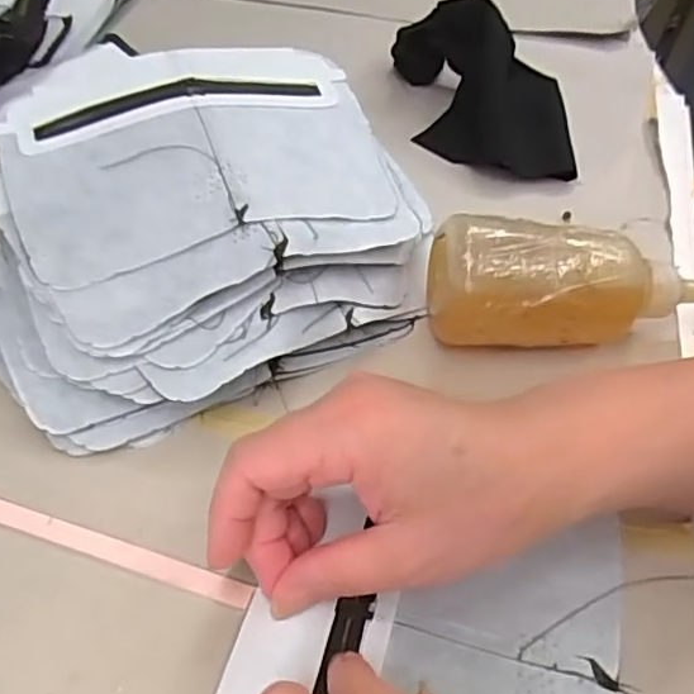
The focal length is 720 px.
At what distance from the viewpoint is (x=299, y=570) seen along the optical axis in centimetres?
26.2

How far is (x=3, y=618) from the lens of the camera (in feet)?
0.867

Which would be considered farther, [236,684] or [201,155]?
[201,155]

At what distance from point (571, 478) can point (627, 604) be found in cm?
6.8

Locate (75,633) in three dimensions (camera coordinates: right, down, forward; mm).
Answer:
(-103, 108, 262)

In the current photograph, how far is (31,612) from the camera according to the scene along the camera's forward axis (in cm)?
26.7

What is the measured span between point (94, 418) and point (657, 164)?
418 mm

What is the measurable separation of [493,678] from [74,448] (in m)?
0.198

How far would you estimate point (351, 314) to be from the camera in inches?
14.11

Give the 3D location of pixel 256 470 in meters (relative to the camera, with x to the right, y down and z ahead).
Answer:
(-0.031, 0.042, 0.242)

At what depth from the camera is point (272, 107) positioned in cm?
39.2

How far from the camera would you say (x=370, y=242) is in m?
0.360

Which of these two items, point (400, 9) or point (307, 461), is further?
point (400, 9)

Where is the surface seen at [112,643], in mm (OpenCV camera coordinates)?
(-88, 111, 262)

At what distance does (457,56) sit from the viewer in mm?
554

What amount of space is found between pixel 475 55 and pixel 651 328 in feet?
0.880

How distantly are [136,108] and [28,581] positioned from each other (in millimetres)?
237

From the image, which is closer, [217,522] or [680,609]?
[217,522]

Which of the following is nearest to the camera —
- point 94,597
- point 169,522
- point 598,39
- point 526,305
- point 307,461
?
point 307,461

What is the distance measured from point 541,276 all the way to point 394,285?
0.076 m

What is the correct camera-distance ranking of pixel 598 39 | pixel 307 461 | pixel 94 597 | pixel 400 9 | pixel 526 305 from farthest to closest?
pixel 400 9 > pixel 598 39 > pixel 526 305 > pixel 94 597 > pixel 307 461

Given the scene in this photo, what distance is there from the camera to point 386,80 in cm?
59.9

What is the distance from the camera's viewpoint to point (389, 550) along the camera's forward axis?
0.809 feet
